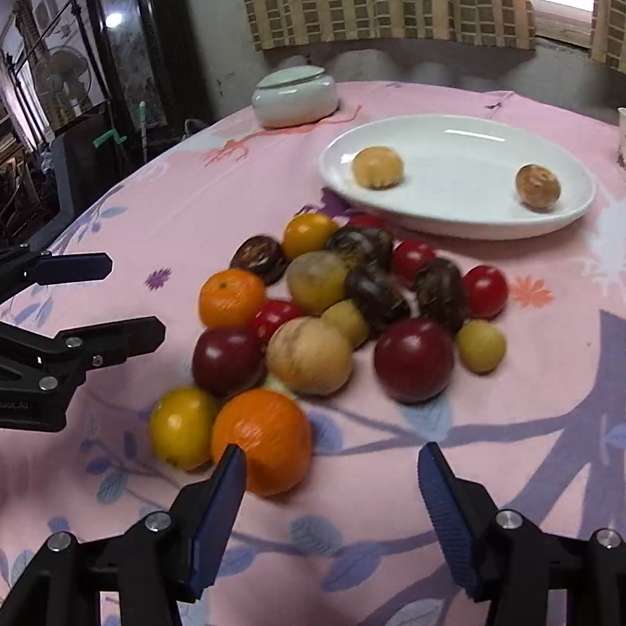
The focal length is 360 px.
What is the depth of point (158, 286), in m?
0.276
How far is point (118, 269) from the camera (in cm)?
30.5
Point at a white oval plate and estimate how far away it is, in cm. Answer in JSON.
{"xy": [460, 161], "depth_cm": 31.5}
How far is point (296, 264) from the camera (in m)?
0.210
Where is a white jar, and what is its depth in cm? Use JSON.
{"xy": [295, 95], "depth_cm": 42.3}
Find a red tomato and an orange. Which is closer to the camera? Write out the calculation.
Red tomato: at (486, 285), depth ≈ 18.8 cm
Orange: at (262, 422), depth ≈ 14.2 cm
Depths: 14.2 < 18.8
Closer to the camera: orange
